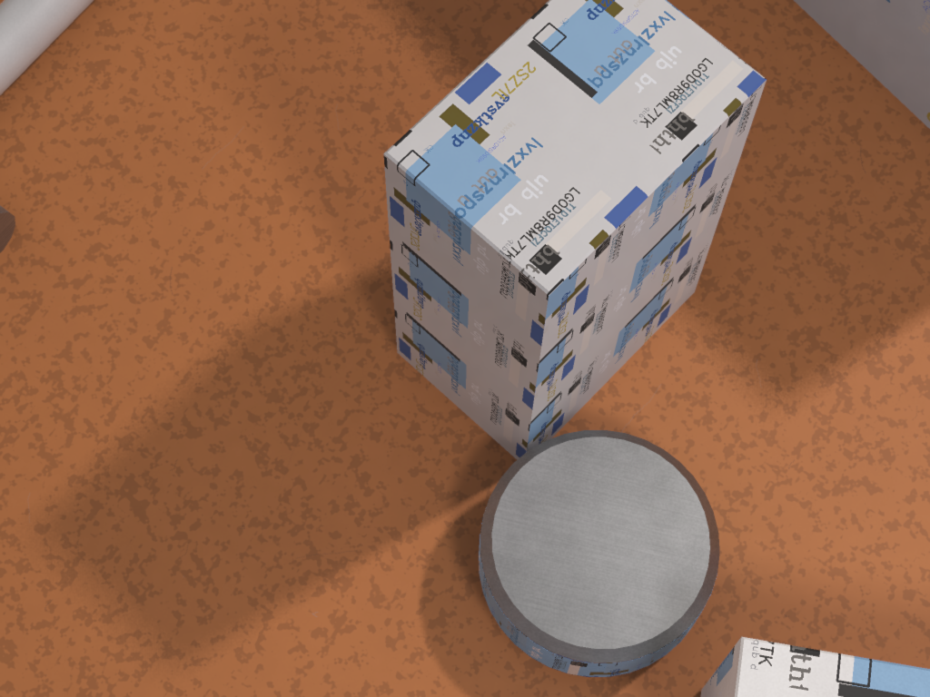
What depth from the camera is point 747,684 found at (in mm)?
549

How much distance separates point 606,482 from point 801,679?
11.3cm

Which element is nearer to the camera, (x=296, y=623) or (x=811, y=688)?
(x=811, y=688)

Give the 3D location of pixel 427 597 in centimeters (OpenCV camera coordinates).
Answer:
(-1.4, 9.2, 65.3)

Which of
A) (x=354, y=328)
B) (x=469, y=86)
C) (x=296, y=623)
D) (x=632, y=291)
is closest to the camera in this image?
(x=469, y=86)

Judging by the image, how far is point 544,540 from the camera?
62.5cm

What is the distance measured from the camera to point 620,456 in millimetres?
636

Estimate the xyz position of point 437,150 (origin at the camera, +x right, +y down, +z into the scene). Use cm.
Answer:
(-0.8, -5.9, 53.0)

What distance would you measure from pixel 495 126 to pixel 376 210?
7.15 inches

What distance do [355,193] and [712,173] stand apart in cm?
18.6

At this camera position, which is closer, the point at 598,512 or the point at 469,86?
the point at 469,86

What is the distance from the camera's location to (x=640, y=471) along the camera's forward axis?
63.5 cm

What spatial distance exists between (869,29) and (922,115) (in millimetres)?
42

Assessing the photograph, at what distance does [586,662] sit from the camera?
61.6cm

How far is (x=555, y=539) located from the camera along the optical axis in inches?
24.61

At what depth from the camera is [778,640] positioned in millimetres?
649

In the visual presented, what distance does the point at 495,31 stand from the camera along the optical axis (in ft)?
2.425
